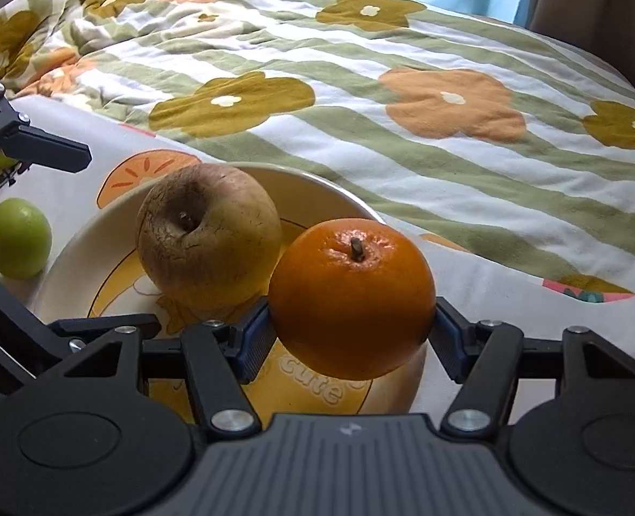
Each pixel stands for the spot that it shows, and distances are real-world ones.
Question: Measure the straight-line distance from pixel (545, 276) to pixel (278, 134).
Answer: Close to 17 inches.

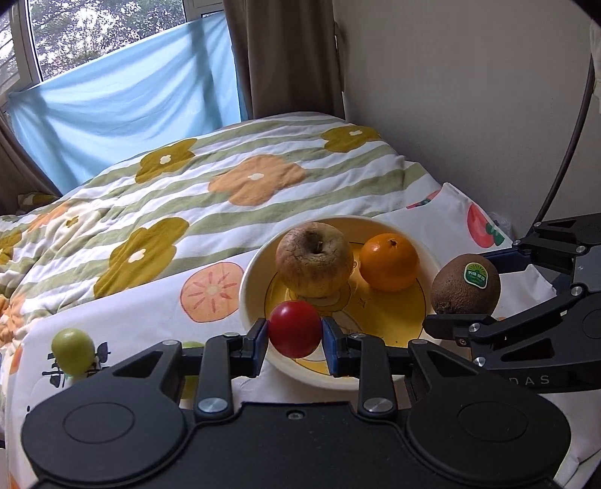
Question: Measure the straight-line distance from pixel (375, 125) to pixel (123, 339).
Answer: Close to 50 inches.

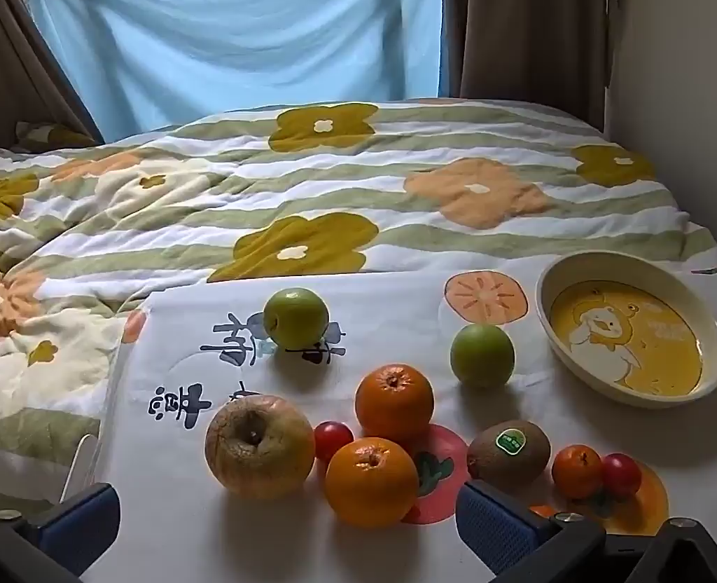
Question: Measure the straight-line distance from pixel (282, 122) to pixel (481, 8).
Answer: Close to 28 inches.

